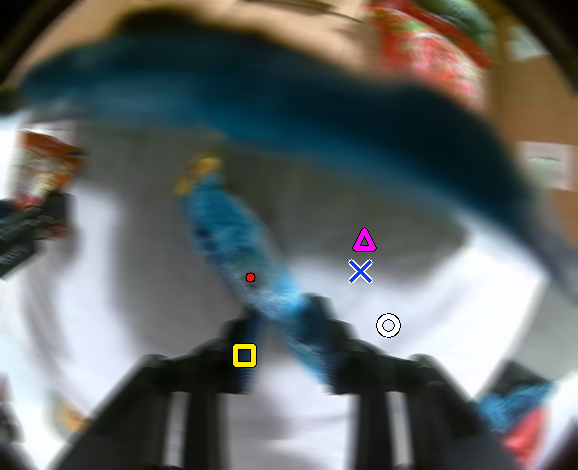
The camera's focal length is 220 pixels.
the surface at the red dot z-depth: 10 centimetres
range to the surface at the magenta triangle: 12 centimetres
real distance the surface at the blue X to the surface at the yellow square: 8 centimetres
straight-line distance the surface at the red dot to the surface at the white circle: 10 centimetres
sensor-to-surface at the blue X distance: 13 centimetres
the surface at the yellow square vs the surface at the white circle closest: the surface at the yellow square
